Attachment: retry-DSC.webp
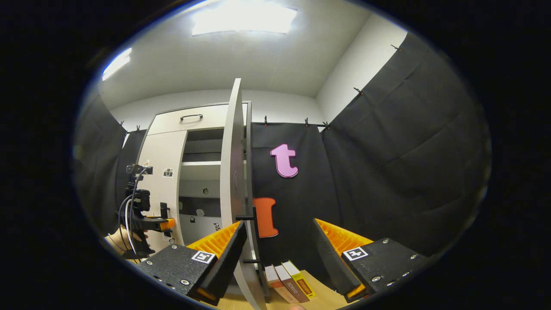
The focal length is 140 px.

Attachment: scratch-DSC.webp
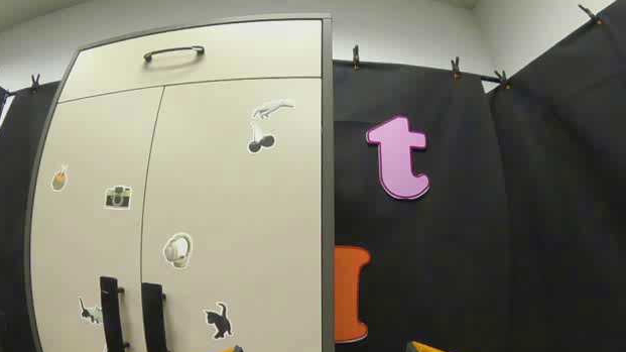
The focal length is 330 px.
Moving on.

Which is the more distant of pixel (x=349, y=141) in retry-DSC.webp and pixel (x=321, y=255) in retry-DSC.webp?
pixel (x=349, y=141) in retry-DSC.webp
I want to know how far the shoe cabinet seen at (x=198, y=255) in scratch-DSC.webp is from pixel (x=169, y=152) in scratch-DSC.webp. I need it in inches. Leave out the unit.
7.2
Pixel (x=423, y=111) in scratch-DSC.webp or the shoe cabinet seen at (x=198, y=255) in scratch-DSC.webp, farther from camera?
pixel (x=423, y=111) in scratch-DSC.webp
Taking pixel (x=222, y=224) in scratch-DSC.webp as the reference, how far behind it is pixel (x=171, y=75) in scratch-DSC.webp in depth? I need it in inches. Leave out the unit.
3.4
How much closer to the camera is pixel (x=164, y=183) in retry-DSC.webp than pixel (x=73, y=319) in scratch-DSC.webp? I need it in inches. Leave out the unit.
3.5
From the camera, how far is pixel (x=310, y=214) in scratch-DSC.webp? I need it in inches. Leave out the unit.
16.8
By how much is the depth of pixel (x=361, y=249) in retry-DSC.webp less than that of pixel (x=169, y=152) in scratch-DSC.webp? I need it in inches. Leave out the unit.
15.9
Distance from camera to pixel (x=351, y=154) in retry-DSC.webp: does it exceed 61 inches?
no
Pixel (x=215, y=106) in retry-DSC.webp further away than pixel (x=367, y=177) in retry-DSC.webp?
no
